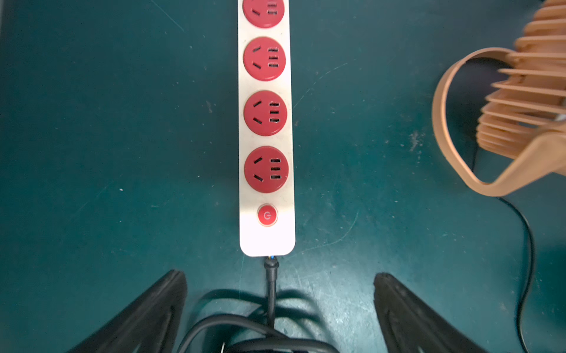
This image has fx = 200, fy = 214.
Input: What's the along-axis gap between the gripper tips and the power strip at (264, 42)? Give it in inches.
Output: 5.1
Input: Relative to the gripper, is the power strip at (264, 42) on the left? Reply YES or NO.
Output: YES
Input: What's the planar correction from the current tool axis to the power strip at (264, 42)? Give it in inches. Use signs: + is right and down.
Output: (-0.5, -4.1)
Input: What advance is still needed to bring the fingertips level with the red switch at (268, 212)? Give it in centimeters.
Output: 6.6
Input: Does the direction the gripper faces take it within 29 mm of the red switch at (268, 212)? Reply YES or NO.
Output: YES
